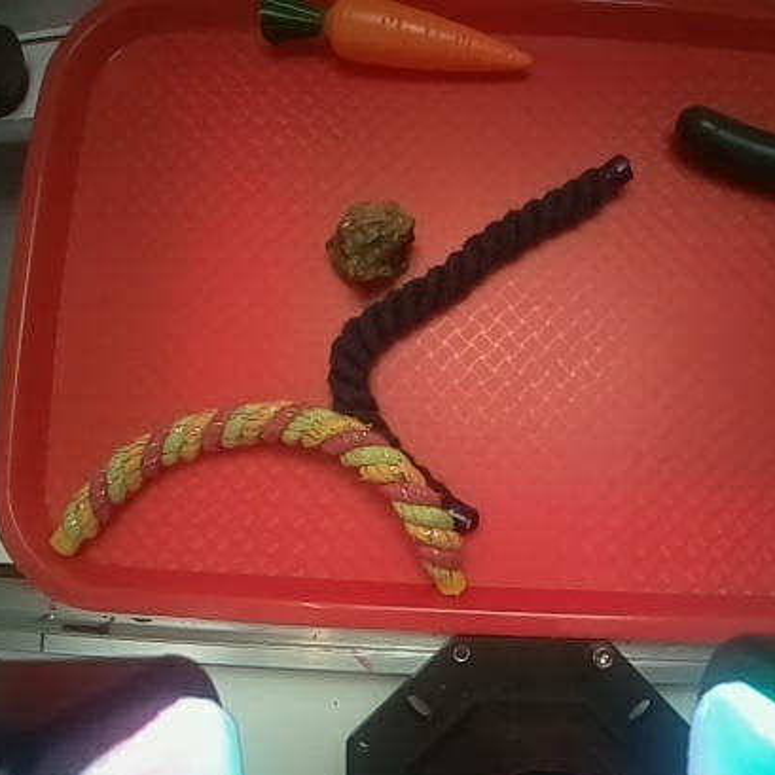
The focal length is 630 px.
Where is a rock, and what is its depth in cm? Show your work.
Position in the image: (370, 241)
Opposite edges: (326, 244), (412, 244)
Size in the image = 412 − 326 = 86 px
True size ≈ 3.9 cm
Distance from the camera = focal length × true size / size in the image = 630 × 3.9 / 86 = 28.6 cm
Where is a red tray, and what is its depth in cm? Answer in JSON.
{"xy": [40, 285], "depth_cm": 29.0}
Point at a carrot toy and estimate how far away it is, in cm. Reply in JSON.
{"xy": [398, 33], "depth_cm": 27.8}
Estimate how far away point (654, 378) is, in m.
0.28
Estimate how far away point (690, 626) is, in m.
0.26
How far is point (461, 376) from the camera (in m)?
0.28
